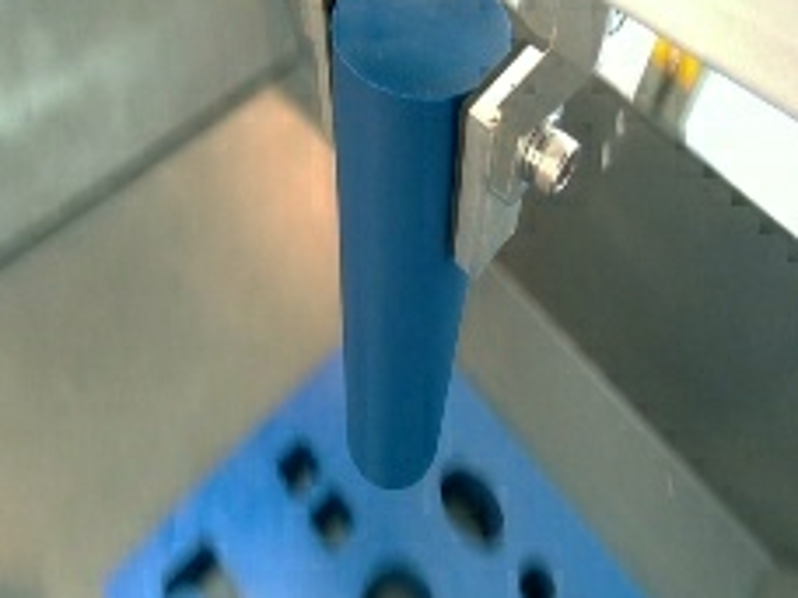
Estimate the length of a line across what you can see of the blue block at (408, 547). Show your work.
Real size: about 27.5 cm
Opposite edges: (138, 547), (600, 547)
Apparent size = 600 - 138 = 462 px
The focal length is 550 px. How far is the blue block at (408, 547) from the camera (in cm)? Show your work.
Distance = focal length * real size / apparent size = 550 * 27.5 / 462 = 32.7 cm
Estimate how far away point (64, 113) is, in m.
0.47
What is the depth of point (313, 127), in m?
0.54
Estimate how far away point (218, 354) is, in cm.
42.9
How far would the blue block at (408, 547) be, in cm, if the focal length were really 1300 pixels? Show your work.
Distance = focal length * real size / apparent size = 1300 * 27.5 / 462 = 77.4 cm
